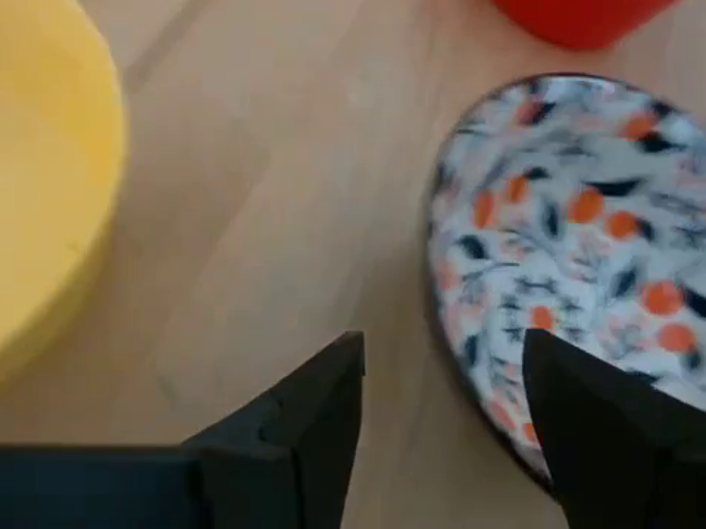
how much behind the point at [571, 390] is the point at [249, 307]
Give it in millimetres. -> 62
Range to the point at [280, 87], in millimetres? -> 171
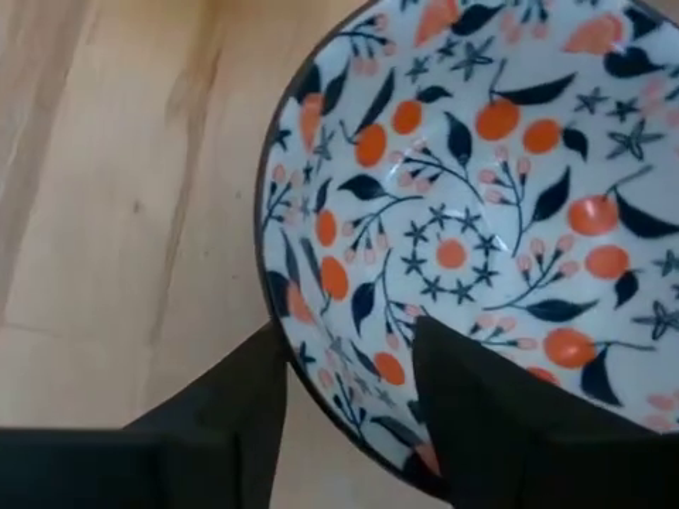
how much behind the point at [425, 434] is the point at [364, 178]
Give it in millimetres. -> 26
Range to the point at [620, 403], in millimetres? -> 124
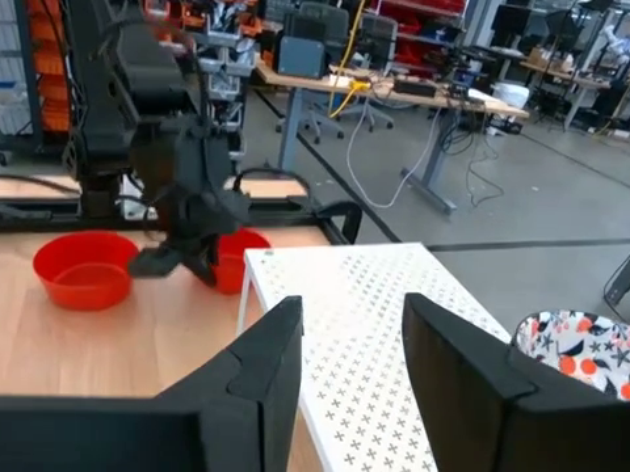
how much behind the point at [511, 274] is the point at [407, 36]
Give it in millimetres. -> 1932
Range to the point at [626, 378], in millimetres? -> 294
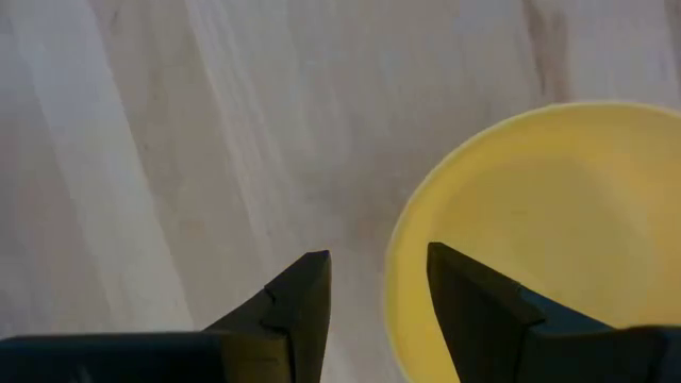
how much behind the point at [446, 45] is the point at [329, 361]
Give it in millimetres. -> 27
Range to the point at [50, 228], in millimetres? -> 187
